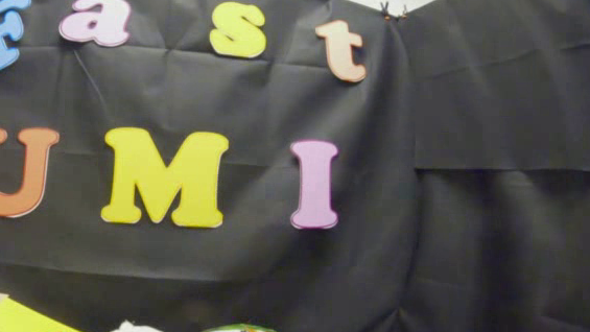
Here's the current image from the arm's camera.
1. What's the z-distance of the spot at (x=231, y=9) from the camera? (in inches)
39.2 in.
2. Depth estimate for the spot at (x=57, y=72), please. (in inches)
29.5 in.
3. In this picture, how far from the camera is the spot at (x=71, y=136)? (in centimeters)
75.4 cm.
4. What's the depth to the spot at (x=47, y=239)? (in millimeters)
690 mm.
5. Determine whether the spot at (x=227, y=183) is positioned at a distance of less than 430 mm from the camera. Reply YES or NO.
NO.
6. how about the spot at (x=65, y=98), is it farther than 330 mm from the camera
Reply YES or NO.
YES.
